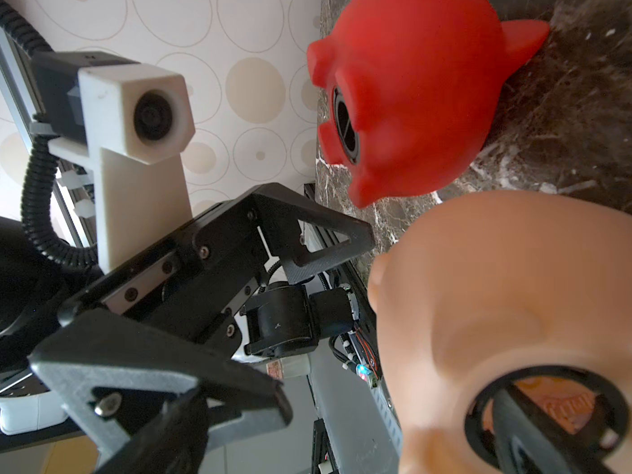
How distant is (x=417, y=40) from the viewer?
0.424 feet

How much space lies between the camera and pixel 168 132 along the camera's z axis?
0.459 ft

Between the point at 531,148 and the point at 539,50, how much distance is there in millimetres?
48

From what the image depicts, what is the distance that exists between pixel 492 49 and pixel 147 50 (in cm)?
52.7

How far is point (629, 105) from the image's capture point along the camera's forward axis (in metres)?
0.114

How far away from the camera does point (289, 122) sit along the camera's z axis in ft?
1.988

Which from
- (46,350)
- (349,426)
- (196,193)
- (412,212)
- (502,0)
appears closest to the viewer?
(46,350)

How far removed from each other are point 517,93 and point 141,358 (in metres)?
0.217

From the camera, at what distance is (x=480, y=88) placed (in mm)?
141

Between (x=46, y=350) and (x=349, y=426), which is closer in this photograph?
(x=46, y=350)

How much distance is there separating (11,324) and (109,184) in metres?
0.095

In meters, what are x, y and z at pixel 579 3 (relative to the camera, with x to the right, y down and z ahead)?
(0.125, -0.104, 0.127)

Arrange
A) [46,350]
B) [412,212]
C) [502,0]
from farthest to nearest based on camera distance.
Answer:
1. [412,212]
2. [502,0]
3. [46,350]

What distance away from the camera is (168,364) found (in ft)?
0.335

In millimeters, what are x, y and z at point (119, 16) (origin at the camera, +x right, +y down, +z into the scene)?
(-280, -298, 464)

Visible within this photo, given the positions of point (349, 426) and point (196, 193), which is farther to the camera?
point (196, 193)

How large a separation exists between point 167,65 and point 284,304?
405 millimetres

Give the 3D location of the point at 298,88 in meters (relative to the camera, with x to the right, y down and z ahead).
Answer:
(-0.029, -0.265, 0.576)

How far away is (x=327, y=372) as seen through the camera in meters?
0.689

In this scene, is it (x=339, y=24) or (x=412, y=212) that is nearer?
(x=339, y=24)

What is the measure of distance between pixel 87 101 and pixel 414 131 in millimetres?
137

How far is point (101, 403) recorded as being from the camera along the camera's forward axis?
0.112m

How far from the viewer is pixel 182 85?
0.444 feet
